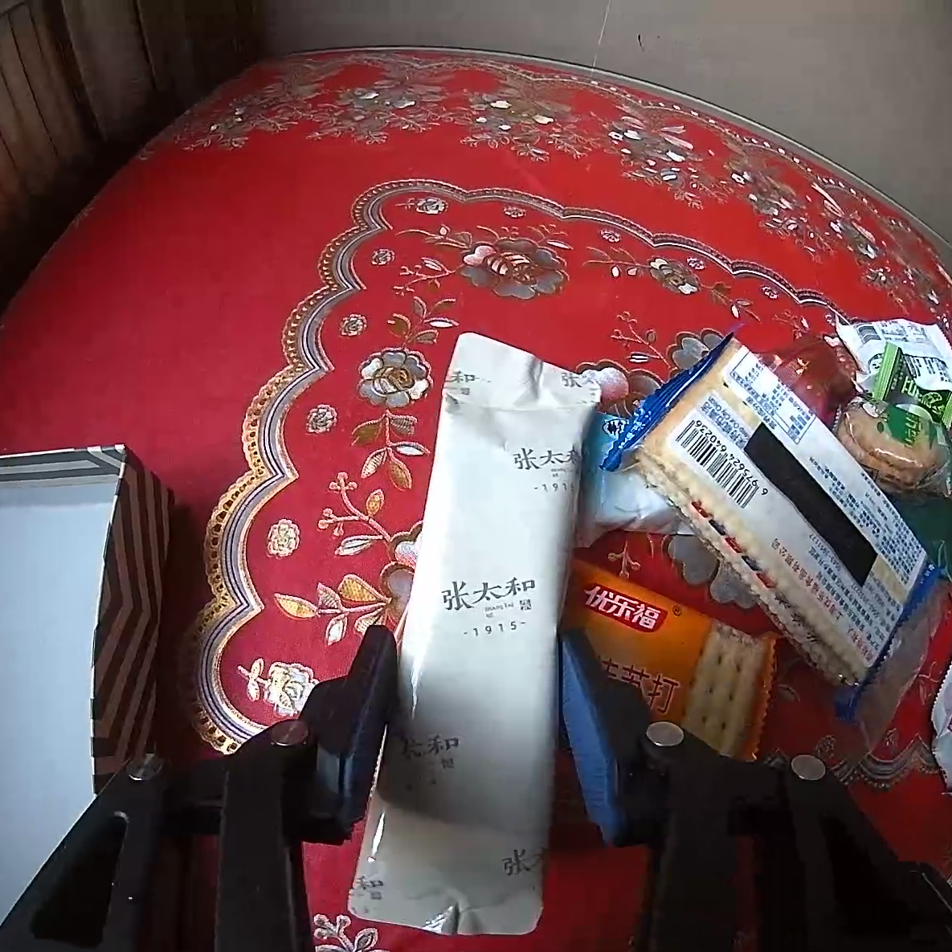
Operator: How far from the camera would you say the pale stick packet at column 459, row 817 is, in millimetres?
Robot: 94 millimetres.
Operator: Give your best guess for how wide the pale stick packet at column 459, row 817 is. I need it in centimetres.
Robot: 4 centimetres.
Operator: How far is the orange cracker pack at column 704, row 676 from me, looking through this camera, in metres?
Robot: 0.13 metres.
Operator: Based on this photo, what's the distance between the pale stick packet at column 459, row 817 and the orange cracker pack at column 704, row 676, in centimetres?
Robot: 8 centimetres.
